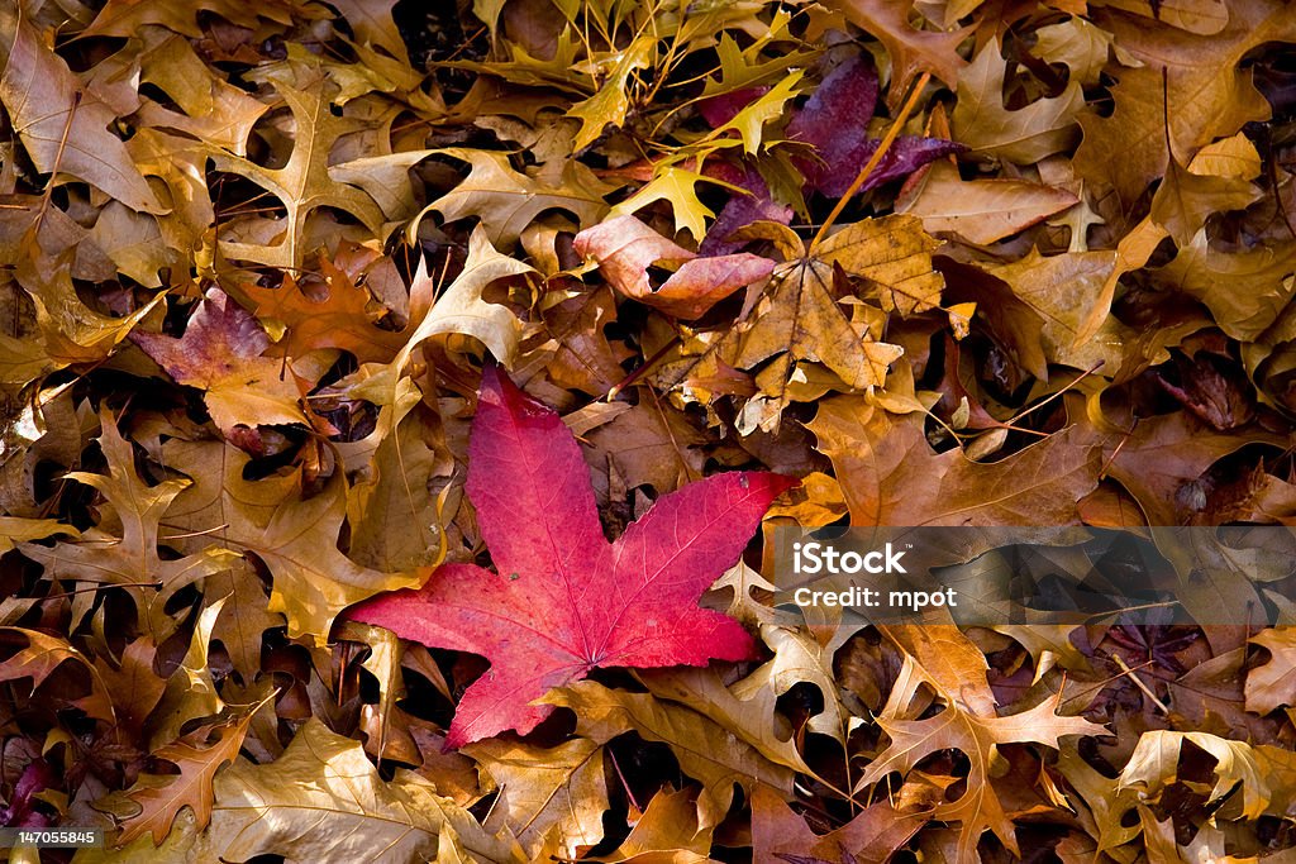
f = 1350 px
what is distance of the leaf stem near (872, 160) to the camera
Give it in millimeters. Tell me briefly. Somewhere near 424mm.
Estimate the actual length of the leaf stem near (872, 160). Give it in millimeters. Tell me briefly. Around 67mm, longest side.
I'd like the real length of the maple leaf shape near (573, 569), please. Give it in millimeters. Tell me briefly. Roughly 131mm.
